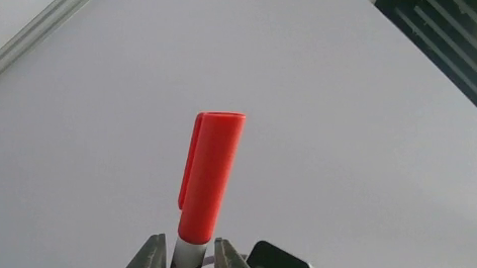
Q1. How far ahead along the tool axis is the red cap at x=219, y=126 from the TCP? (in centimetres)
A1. 0.6

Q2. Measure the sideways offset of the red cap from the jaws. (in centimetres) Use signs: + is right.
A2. 0.8

